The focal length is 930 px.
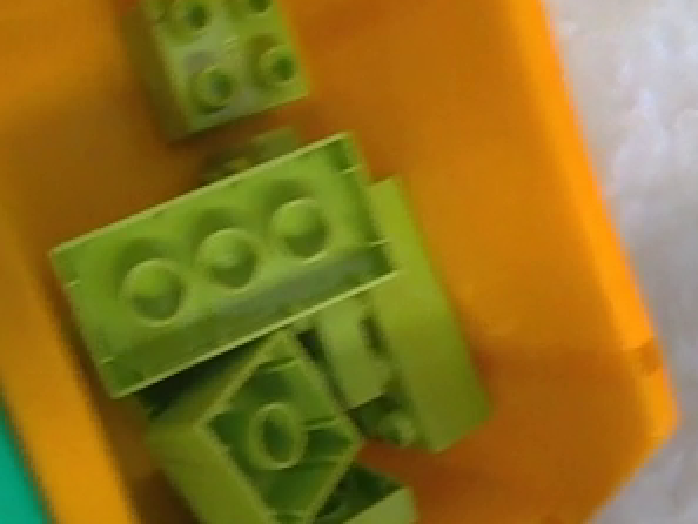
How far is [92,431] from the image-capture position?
131 millimetres

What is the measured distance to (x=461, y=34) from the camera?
0.189 meters

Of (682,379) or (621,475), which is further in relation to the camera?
(682,379)

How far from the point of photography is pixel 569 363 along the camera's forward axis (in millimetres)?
201

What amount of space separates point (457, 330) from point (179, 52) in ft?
0.293

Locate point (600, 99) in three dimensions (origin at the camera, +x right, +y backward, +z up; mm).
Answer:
(78, -294, 51)

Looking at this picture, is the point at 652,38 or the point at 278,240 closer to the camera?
the point at 278,240

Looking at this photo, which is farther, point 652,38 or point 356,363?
point 652,38

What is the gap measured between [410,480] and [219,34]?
0.117 m

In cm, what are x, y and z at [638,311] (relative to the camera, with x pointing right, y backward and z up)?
(5.9, -19.0, -1.0)

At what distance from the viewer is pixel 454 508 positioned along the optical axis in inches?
8.82

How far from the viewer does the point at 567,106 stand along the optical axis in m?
0.184

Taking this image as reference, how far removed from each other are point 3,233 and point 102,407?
84 millimetres

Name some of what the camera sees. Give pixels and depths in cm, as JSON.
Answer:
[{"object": "lime legos", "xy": [243, 280], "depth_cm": 18.4}]

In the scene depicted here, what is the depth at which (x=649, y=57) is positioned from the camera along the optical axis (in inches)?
12.01

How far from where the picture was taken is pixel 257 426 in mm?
182

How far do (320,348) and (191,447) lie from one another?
0.042 metres

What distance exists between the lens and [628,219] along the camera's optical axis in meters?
0.297
